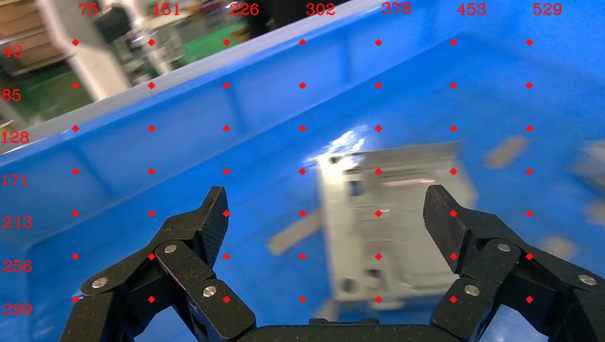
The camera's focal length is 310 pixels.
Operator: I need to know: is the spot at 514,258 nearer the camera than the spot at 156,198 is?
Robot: Yes
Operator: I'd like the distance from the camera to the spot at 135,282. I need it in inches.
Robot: 4 in
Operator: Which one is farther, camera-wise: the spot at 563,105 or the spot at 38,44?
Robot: The spot at 38,44
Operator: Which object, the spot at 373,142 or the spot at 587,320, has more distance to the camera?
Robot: The spot at 373,142
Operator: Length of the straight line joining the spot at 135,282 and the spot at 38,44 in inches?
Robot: 149 in
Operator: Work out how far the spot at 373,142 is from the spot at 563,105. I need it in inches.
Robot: 7 in
